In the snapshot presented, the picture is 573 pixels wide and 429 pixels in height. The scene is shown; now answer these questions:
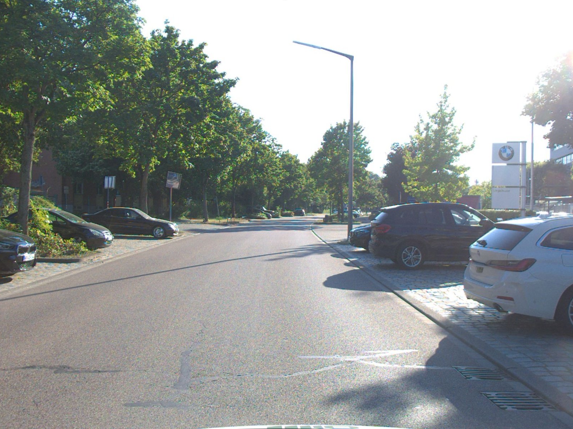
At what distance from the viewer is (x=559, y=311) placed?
7.10m

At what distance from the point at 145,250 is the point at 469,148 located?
86.7ft

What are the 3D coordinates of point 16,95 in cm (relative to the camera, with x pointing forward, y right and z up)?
(1685, -789, 332)

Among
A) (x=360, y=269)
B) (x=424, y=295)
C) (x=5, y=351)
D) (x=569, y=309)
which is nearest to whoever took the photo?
(x=5, y=351)

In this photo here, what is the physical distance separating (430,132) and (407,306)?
109 feet

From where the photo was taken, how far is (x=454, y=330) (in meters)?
7.63

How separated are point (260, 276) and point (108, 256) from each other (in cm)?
771

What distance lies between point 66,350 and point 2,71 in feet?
34.5

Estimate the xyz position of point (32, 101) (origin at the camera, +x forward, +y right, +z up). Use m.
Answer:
(20.04, -8.83, 3.75)

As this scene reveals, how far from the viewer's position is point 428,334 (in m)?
7.31

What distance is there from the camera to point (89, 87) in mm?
19213

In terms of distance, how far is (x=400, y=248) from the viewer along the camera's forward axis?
1498 centimetres

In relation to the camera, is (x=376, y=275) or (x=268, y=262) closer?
(x=376, y=275)

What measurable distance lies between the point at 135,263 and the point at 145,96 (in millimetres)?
15802

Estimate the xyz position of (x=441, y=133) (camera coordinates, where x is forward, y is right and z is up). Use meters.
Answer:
(39.53, 10.57, 5.28)

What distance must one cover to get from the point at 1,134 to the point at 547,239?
1108 inches

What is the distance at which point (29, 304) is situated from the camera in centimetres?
976

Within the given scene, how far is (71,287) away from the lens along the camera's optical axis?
11870 mm

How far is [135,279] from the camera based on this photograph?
1295cm

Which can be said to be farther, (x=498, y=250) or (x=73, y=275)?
(x=73, y=275)

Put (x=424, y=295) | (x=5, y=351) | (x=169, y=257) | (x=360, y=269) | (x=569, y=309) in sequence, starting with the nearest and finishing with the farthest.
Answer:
(x=5, y=351) → (x=569, y=309) → (x=424, y=295) → (x=360, y=269) → (x=169, y=257)

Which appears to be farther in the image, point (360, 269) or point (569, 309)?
point (360, 269)

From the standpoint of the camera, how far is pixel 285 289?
11.0 metres
